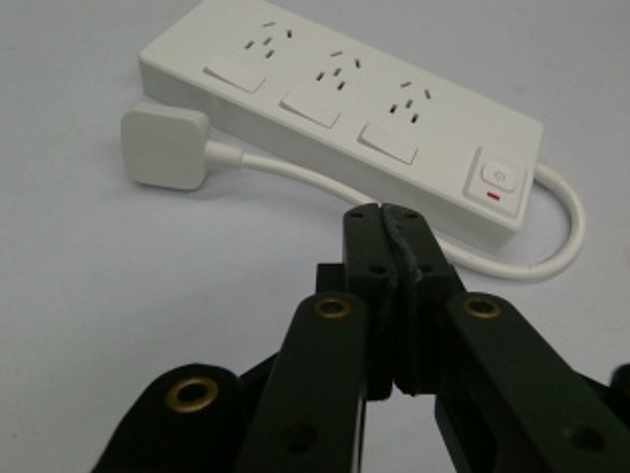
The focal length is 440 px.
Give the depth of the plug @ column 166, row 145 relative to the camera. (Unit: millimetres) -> 202 mm.
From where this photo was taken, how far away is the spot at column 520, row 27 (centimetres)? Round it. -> 34 cm.
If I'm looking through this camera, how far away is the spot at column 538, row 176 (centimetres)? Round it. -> 24 cm.
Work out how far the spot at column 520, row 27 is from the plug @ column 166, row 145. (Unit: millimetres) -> 297 mm.
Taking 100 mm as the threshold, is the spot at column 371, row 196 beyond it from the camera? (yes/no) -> Yes.
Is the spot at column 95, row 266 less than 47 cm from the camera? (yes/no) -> Yes.
